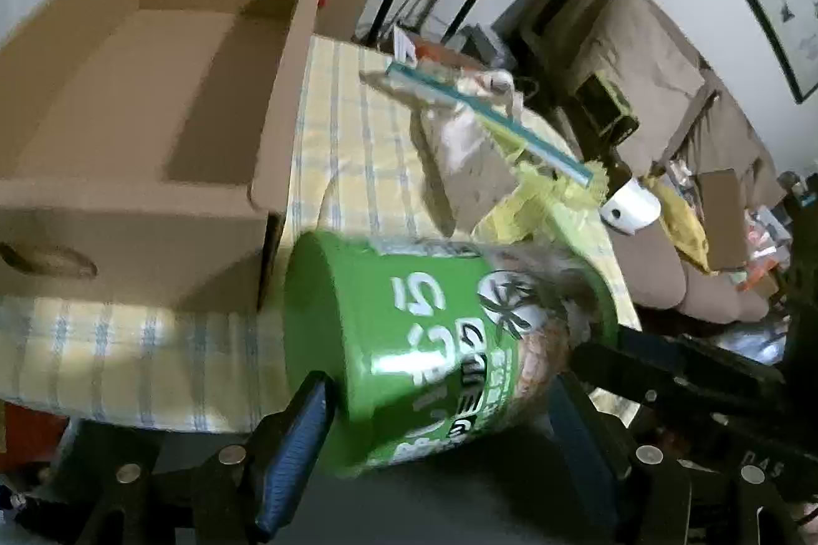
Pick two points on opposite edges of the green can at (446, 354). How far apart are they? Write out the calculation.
True size: about 8.0 cm
Opposite edges: (441, 450), (454, 242)
Size in pixels = sqrt((454 - 441)^2 + (450 - 242)^2) = 208 px
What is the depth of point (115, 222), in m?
0.10
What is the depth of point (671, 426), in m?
0.12
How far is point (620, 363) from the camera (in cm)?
15.0
